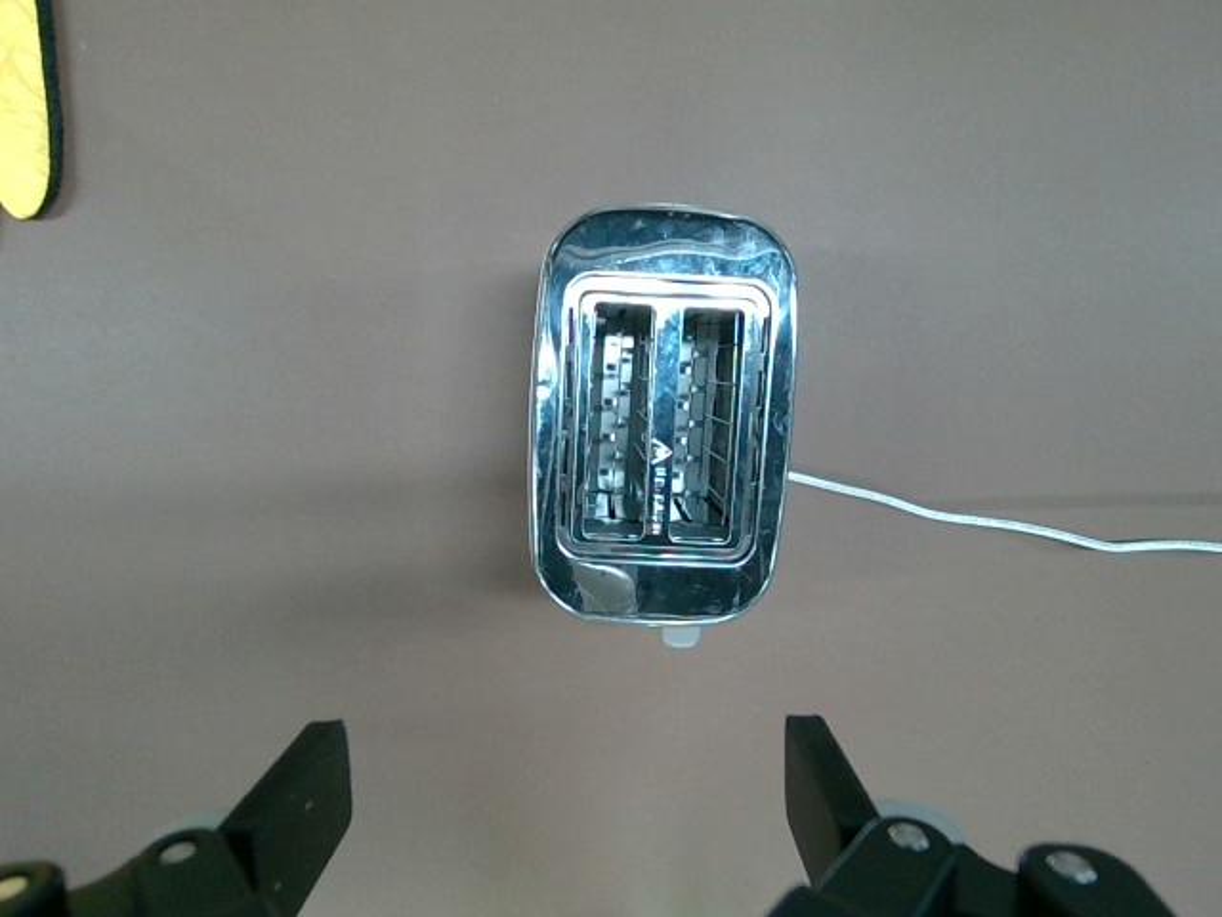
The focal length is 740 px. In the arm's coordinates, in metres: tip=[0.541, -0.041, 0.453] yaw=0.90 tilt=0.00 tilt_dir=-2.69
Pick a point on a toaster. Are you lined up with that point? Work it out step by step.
Toaster: pixel (663, 449)
Going straight down, the gripper lands at: (594, 501)
Offset right in the picture ≈ 0.042 m
Offset up in the picture ≈ 0.033 m
Picture right, in the arm's axes = (cos(yaw), sin(yaw)) = (cos(0.90), sin(0.90)) = (0.622, 0.783)
Picture up, in the arm's axes = (-sin(yaw), cos(yaw)) = (-0.783, 0.622)
Move = offset right · picture right + offset up · picture up = 0.042 · (0.622, 0.783) + 0.033 · (-0.783, 0.622) = (0.000, 0.053) m
Target = tip + move = (0.541, -0.041) + (0.000, 0.053) = (0.541, 0.012) m
Length of the move = √(0.000² + 0.053²) = 0.053 m
Lined up (within 0.02 m)? 0.053 ≥ 0.02, so no
